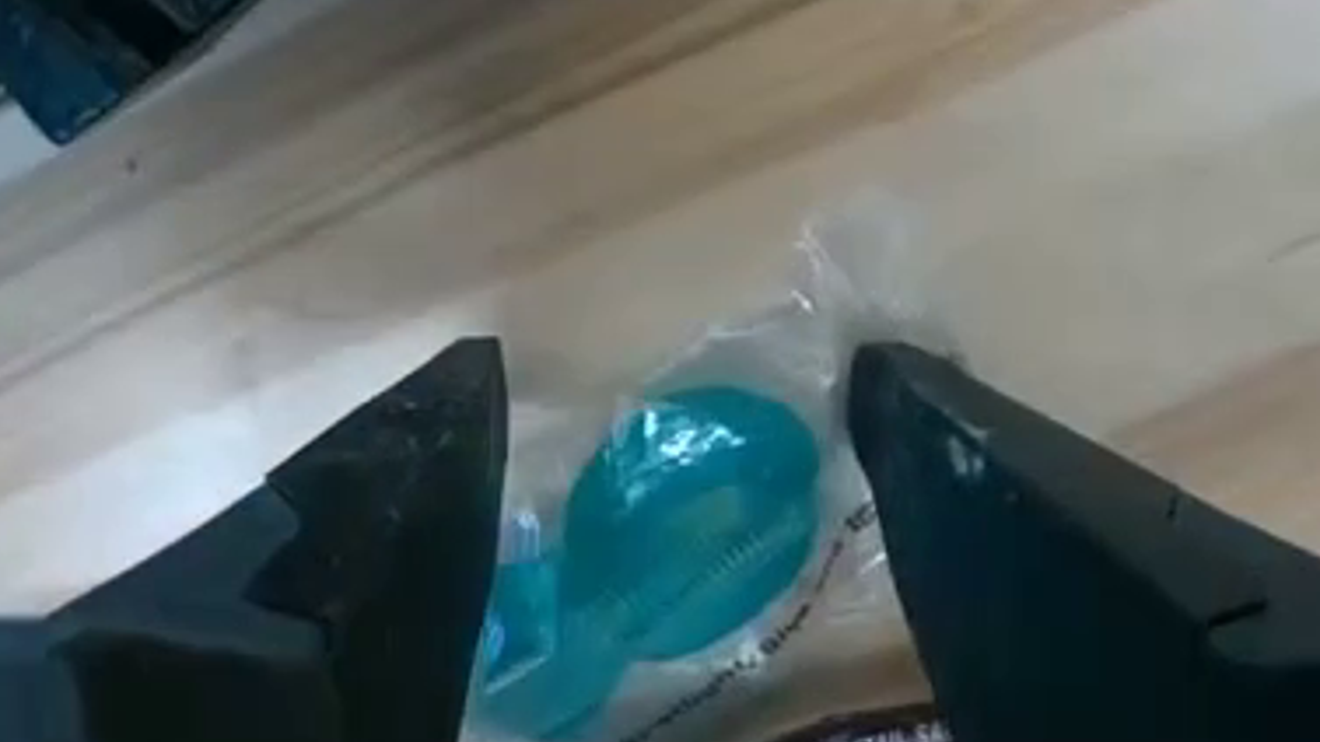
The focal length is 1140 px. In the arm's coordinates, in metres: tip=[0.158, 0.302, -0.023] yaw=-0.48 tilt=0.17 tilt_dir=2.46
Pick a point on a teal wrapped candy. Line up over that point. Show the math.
Teal wrapped candy: at (660, 537)
Spot straight below the gripper: (708, 401)
Gap right in the image ~ -0.003 m
Gap up in the image ~ -0.006 m
Image right, in the arm's axes = (cos(yaw), sin(yaw)) = (cos(-0.48), sin(-0.48)) = (0.887, -0.462)
Image up, in the arm's axes = (-sin(yaw), cos(yaw)) = (0.462, 0.887)
Move = gap right * image right + gap up * image up = -0.003 * (0.887, -0.462) + (-0.006) * (0.462, 0.887) = (-0.005, -0.004) m
Goal = tip + move = (0.158, 0.302) + (-0.005, -0.004) = (0.153, 0.298) m
Distance to move = sqrt((-0.005)**2 + (-0.004)**2) = 0.006 m
Lined up before moving (within 0.02 m)? 0.006 < 0.02, so yes
